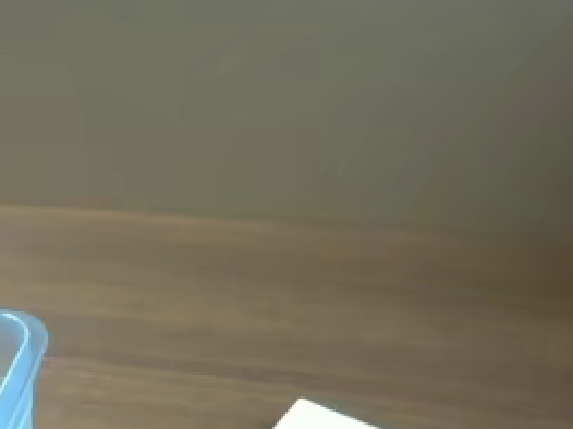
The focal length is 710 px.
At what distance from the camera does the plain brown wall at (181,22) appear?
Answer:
Looks like 57.0 centimetres.
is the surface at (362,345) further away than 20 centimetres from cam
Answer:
yes
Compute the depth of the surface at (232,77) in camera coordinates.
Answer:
It's about 58.9 centimetres away.
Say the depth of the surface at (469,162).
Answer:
62.2 centimetres or so.
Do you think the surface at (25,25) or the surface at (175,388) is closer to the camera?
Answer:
That's the surface at (175,388).
